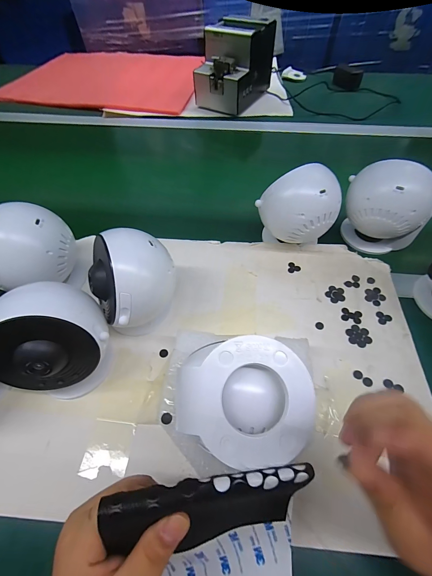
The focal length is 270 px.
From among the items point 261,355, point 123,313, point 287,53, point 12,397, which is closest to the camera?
point 261,355

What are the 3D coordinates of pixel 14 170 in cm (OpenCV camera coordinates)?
(-85.3, -49.5, 115.3)

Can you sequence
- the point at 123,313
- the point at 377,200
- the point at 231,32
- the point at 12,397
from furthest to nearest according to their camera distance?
the point at 231,32 → the point at 377,200 → the point at 12,397 → the point at 123,313

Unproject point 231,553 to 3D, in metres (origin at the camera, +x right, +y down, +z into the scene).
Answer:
(0.012, 0.206, 0.211)

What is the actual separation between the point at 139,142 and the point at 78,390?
110.0 centimetres

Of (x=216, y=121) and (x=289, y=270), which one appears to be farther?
(x=216, y=121)

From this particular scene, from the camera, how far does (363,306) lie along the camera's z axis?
364 mm

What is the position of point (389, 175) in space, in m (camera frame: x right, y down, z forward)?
(0.220, -0.142, 0.346)

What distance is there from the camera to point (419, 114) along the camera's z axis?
0.888 m

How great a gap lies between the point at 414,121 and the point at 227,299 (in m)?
1.006

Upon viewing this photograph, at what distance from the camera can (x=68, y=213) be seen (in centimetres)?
126.0

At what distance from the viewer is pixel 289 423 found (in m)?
0.186

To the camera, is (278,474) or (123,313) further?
(123,313)

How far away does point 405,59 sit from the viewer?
888 millimetres

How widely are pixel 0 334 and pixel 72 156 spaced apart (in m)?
1.138

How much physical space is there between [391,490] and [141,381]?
0.245m

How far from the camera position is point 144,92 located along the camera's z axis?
0.846 metres

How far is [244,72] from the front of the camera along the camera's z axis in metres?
0.632

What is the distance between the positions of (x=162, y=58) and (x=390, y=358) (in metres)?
1.124

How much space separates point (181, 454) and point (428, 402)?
0.880ft

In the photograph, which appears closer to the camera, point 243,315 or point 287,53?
point 243,315

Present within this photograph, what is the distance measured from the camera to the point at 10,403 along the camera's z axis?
0.985 ft

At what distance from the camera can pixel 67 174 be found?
1.159m
